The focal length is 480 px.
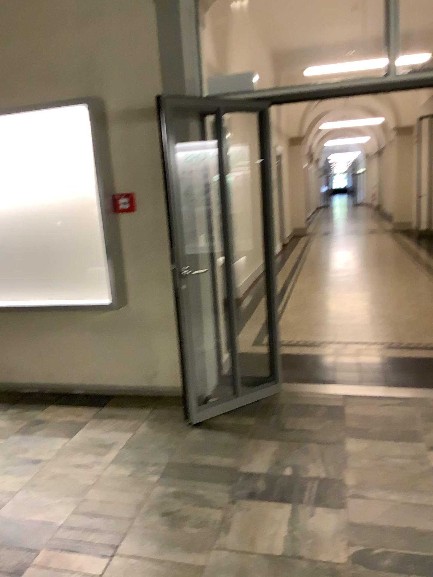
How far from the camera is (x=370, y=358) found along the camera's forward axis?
4270 mm

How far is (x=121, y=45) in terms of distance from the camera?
3270 mm

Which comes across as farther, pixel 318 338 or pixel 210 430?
pixel 318 338

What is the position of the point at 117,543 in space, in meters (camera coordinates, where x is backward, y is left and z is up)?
(-2.19, 0.45, -1.20)

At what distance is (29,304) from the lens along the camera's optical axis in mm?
3768

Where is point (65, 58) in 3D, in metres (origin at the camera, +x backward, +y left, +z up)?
(-3.38, 1.06, 1.58)

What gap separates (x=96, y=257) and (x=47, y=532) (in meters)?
1.90

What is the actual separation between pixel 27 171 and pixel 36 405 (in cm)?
180

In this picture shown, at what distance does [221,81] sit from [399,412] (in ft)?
8.66

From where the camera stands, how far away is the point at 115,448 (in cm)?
301

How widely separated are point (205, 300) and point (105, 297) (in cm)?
75

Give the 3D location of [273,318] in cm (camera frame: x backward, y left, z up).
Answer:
(-353, -42, -26)

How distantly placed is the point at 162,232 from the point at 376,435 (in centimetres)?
197

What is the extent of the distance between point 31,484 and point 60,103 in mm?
2543

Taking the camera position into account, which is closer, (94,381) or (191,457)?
(191,457)

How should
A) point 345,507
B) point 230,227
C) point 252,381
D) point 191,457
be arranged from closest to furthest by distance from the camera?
1. point 345,507
2. point 191,457
3. point 230,227
4. point 252,381

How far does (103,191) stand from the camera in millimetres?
3387

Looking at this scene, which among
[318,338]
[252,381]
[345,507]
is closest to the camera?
[345,507]

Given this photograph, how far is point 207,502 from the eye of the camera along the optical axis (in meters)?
2.43

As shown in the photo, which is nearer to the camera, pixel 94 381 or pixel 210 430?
pixel 210 430

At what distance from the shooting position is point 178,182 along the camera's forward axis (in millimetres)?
3381

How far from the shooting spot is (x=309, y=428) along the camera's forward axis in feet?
10.2

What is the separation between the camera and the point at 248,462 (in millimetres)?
2766
